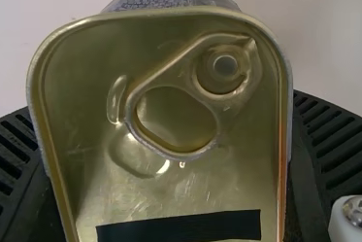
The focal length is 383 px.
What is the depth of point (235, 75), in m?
0.080
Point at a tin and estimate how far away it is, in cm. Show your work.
Location: (213, 182)
Opposite edges: (42, 157), (286, 157)
Size in pixels = 286 - 42 = 244 px
Actual size ≈ 5.3 cm
Distance from the camera = focal length × actual size / size in pixels = 383 × 5.3 / 244 = 8.3 cm
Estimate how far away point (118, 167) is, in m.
0.084
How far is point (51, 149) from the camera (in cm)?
8.0
